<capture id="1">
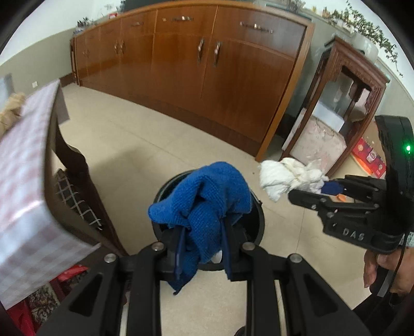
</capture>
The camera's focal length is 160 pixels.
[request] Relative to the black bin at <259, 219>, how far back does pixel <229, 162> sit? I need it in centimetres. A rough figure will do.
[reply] 46cm.
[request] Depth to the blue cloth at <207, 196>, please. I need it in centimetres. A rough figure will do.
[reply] 9cm.
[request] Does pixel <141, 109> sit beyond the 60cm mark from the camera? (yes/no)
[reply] Yes.
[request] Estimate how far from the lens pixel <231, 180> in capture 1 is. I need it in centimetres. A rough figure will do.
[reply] 10cm.
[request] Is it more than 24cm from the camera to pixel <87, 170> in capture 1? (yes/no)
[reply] Yes.
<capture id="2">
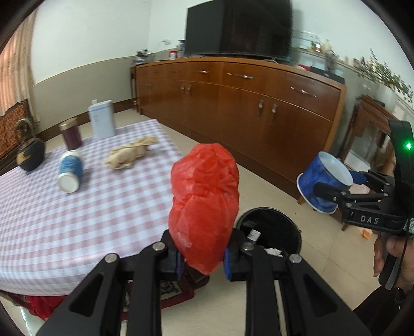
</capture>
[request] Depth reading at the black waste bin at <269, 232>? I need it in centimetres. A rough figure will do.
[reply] 59cm.
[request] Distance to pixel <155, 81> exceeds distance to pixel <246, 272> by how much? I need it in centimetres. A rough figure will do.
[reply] 146cm.
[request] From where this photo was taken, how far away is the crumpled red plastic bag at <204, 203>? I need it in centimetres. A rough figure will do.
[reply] 8cm.
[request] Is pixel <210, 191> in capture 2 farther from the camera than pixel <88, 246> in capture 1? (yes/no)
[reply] No.
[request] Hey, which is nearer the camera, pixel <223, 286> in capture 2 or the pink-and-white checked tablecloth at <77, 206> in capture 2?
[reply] The pink-and-white checked tablecloth at <77, 206> in capture 2.
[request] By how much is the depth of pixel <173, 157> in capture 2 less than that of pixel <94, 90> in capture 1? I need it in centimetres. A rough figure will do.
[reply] 88cm.
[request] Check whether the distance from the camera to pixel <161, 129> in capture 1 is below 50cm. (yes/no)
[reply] No.
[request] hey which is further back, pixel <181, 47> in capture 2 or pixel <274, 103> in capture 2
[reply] Pixel <181, 47> in capture 2.
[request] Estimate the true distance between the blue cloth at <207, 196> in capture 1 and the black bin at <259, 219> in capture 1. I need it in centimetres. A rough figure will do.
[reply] 28cm.
